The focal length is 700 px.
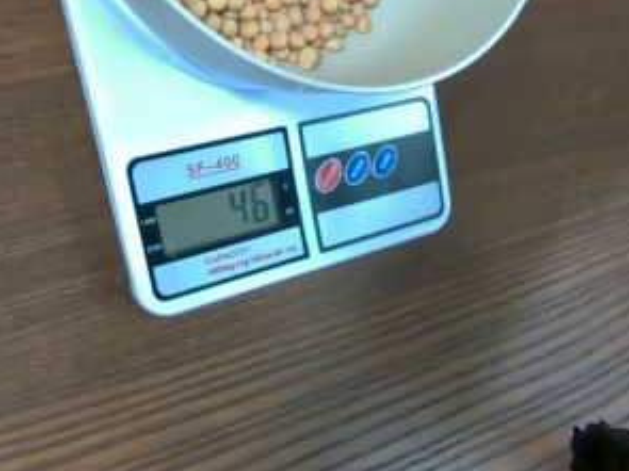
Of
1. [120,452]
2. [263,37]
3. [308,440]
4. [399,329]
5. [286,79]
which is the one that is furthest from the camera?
[399,329]

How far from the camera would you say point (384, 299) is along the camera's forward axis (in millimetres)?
321

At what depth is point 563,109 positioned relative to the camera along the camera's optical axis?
0.375 metres

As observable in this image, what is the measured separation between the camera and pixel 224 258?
0.884 ft

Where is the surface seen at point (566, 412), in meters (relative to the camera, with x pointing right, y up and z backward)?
(0.129, -0.091, -0.369)

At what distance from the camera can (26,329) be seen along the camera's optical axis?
25.1 centimetres

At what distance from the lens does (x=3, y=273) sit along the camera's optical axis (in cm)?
24.8

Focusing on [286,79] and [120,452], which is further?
[120,452]

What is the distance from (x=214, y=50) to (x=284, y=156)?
92 mm

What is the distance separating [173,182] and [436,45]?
106mm

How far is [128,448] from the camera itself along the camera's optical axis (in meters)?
0.267

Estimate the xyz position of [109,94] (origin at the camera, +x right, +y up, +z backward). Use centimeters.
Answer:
(-7.4, 5.1, -24.5)

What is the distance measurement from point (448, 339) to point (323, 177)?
0.107 metres

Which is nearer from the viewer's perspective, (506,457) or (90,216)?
(90,216)

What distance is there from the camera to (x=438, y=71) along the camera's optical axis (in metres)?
0.214

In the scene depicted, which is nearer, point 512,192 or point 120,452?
point 120,452

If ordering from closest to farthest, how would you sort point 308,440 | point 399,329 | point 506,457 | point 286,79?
point 286,79, point 308,440, point 399,329, point 506,457

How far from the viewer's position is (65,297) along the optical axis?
10.14 inches

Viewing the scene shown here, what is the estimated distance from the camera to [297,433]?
30.0 centimetres

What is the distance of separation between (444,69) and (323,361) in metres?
0.145

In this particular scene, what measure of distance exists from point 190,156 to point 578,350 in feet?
0.775

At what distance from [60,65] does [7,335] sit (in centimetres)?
10.4

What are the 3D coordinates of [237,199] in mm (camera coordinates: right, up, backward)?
(-31, 14, -270)
